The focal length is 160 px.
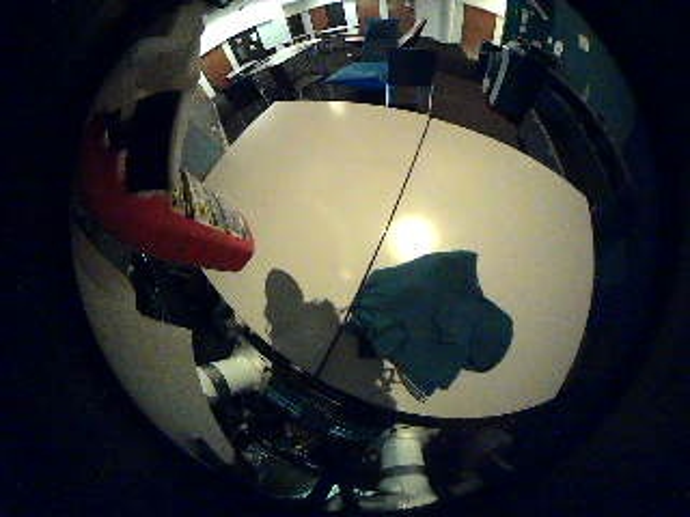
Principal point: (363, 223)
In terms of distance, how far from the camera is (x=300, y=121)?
586 mm

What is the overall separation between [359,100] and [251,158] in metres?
1.91

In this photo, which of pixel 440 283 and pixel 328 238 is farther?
pixel 328 238

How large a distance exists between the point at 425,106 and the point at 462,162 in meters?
1.89

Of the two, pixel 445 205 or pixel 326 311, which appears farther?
pixel 445 205

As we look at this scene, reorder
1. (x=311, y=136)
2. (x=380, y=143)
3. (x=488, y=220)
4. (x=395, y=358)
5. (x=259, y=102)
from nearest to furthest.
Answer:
1. (x=395, y=358)
2. (x=488, y=220)
3. (x=380, y=143)
4. (x=311, y=136)
5. (x=259, y=102)

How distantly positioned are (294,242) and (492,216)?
0.50 meters

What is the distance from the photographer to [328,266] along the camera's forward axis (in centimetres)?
33.6

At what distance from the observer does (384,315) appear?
0.772ft

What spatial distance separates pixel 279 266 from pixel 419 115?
66.2 cm

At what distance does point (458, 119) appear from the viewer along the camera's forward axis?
1616 mm

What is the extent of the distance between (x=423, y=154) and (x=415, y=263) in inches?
13.05

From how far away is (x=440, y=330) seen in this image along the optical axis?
22.0 cm

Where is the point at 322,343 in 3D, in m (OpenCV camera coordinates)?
(-0.090, 0.257, 0.269)

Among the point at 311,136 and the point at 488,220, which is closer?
the point at 488,220

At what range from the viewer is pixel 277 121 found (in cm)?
62.2

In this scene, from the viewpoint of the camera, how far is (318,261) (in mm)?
343

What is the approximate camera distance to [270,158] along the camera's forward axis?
1.679 feet

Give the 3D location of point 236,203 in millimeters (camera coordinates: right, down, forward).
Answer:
(-438, -46, 449)

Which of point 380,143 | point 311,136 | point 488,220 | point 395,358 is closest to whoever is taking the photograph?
point 395,358

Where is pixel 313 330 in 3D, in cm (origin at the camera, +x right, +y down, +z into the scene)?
(-10.9, 23.5, 28.2)

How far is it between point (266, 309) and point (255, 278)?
0.266ft

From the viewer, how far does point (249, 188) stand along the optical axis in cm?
46.5
